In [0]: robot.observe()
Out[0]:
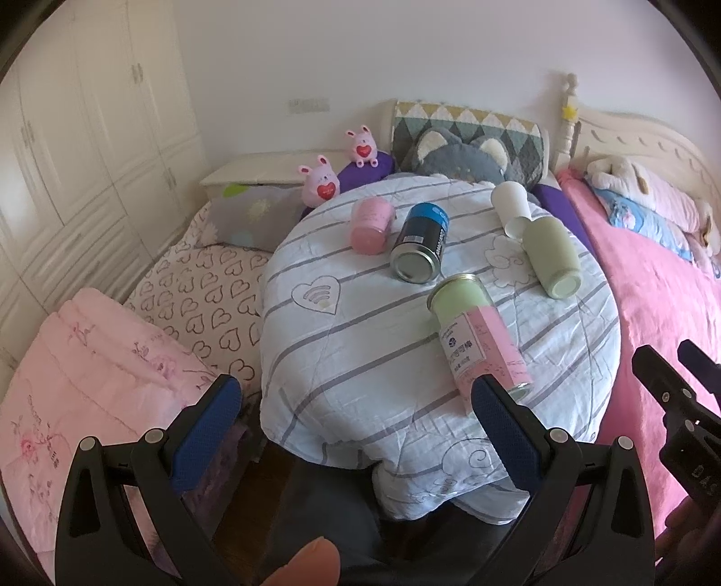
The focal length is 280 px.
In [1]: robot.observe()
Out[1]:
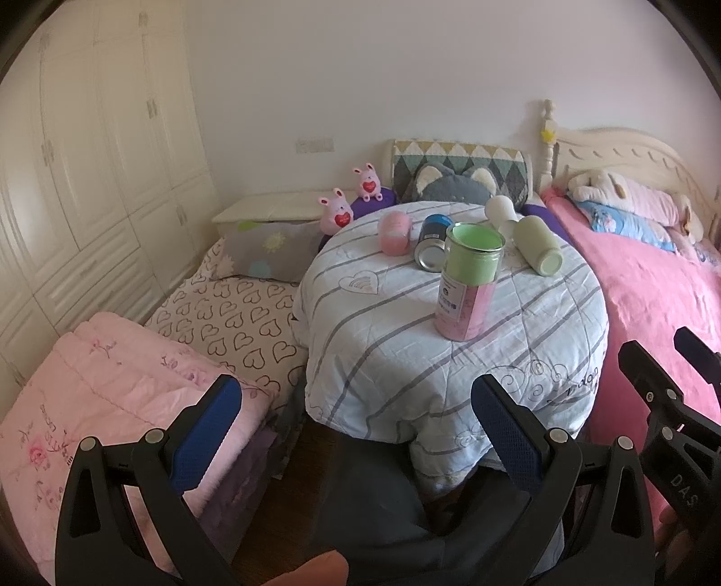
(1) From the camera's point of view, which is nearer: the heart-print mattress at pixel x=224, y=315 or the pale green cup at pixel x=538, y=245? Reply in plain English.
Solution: The closer one is the pale green cup.
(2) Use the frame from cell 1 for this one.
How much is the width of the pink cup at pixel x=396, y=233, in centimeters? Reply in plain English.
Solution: About 5.8 cm across.
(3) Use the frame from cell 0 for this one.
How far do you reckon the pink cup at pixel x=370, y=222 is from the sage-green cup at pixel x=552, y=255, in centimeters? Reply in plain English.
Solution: That's roughly 25.3 cm.
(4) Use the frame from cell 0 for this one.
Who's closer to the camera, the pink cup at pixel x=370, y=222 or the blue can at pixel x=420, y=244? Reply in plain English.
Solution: Pretty sure it's the blue can.
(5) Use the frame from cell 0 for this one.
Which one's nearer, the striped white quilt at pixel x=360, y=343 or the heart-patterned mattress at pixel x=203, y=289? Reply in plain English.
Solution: The striped white quilt is closest.
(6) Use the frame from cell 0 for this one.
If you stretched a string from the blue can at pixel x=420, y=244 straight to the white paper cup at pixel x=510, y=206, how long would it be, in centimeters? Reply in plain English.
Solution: It's about 21.1 cm.
